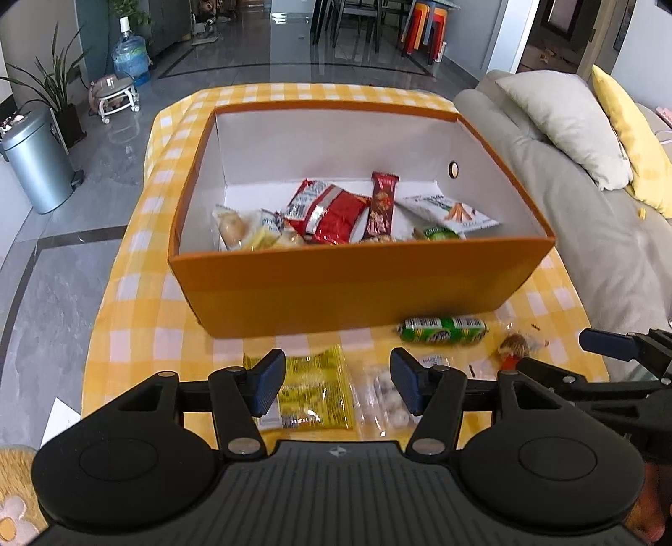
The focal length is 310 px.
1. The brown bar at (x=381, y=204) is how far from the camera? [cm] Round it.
35 cm
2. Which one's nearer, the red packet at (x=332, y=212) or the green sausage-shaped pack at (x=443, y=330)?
The green sausage-shaped pack
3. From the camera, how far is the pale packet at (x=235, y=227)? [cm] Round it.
26 cm
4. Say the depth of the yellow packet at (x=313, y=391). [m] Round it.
0.23 m
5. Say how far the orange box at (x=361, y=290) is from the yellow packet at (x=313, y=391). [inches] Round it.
3 in
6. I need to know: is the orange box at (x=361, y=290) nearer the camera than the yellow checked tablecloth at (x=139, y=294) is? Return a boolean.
True
